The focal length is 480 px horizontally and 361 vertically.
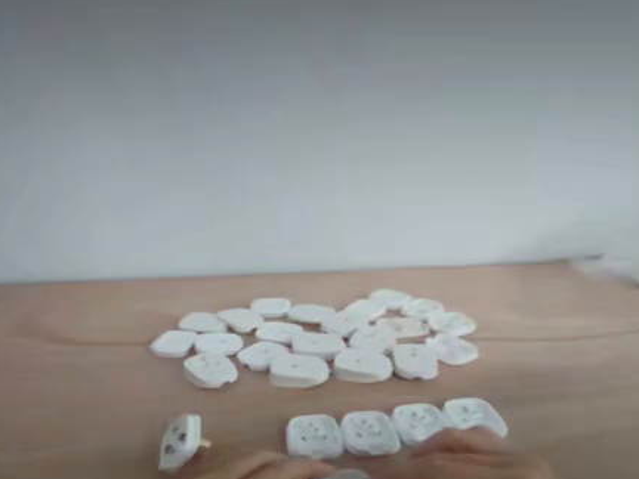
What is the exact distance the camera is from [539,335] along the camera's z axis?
0.48 m

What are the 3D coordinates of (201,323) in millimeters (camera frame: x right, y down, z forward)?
(-127, 120, 504)

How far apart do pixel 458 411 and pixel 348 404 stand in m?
0.08

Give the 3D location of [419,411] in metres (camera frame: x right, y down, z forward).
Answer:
(0.077, 0.177, 0.363)

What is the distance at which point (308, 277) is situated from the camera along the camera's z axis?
63.5cm

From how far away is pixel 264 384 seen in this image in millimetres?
398

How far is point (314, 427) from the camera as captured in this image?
341 mm

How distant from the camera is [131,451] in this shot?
0.33 metres

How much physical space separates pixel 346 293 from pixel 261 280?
4.75 inches

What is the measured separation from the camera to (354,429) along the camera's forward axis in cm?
34.1

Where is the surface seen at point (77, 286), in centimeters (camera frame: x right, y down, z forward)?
(-32.5, 8.5, 62.2)

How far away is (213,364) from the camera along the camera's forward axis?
1.371 feet

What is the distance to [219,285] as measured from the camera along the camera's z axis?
619 millimetres

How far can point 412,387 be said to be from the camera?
39.5 cm
